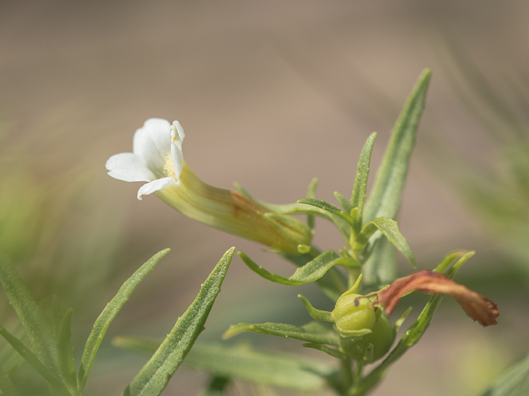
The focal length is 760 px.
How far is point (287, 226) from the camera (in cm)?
7.1
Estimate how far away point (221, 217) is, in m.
0.073
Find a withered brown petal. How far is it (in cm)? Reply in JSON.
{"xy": [440, 286], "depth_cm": 5.7}
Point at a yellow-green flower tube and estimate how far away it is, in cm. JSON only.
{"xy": [198, 193], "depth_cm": 7.3}
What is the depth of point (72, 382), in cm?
6.1
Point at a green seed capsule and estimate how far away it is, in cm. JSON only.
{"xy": [353, 314], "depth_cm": 6.1}
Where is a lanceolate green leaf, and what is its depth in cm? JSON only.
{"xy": [245, 363], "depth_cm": 8.0}
